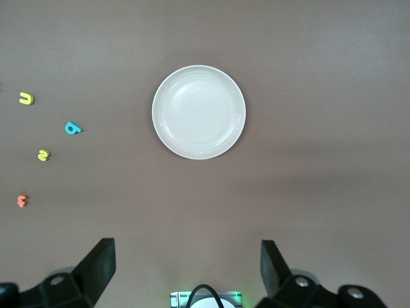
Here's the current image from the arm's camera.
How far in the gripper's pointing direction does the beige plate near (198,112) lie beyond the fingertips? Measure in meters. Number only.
0.396
